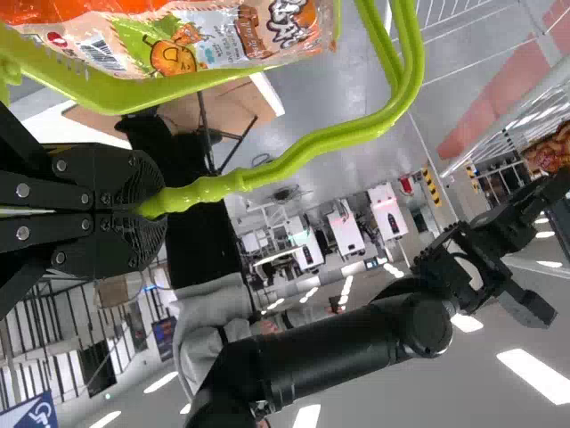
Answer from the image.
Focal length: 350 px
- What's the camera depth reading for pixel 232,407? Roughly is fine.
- Somewhere near 14 inches.
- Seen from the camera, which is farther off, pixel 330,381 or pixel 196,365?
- Farther: pixel 196,365
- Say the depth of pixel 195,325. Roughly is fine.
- The camera is 57 inches from pixel 195,325.
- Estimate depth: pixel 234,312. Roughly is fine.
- Roughly 60 inches from the viewpoint.
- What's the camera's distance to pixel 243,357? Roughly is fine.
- It's about 16 inches away.
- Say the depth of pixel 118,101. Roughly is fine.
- I'd estimate 13 inches.
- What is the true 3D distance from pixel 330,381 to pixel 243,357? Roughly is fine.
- They're about 4 inches apart.
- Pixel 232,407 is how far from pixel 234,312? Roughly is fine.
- It comes to 47 inches.
